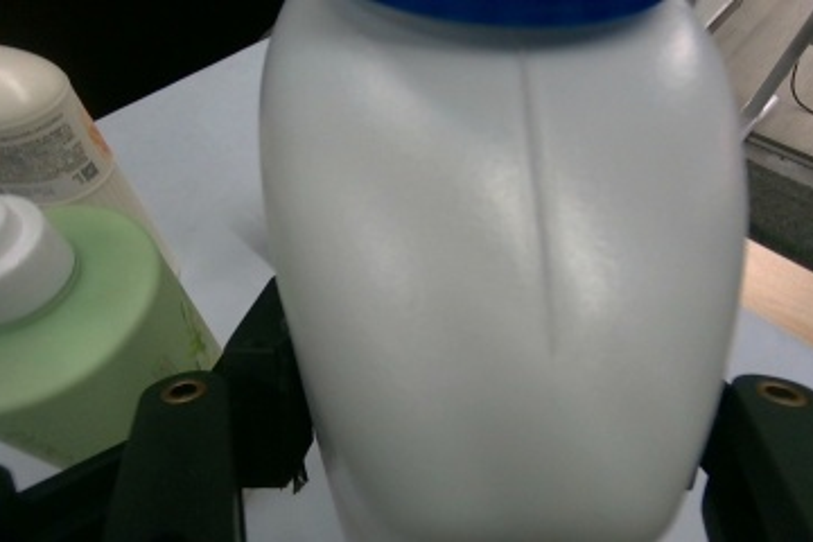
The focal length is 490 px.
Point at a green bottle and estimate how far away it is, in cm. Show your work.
Location: (64, 321)
Edge pixels: (25, 449), (85, 208)
Span in pixels = √((85 − 25)² + (449 − 208)²) = 248 px
Real span ≈ 8.0 cm
Distance from the camera = focal length × real span ÷ span in pixels = 490 × 8.0 ÷ 248 = 15.8 cm
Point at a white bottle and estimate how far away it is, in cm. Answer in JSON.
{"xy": [502, 154], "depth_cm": 6.3}
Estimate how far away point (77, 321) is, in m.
0.145
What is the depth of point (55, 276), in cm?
14.3
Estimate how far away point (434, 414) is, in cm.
6.2
